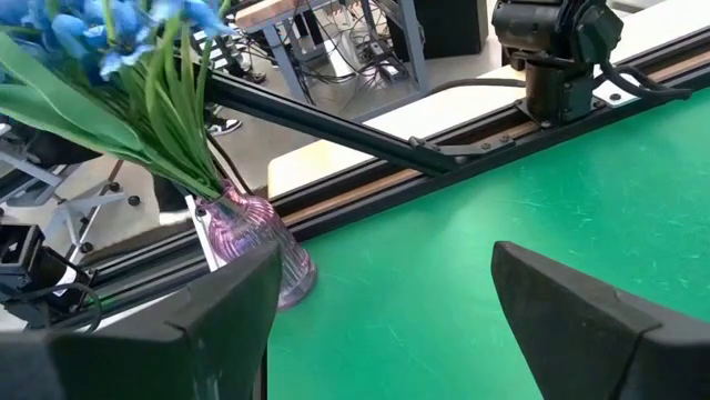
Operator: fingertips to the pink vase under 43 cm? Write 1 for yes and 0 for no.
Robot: 1
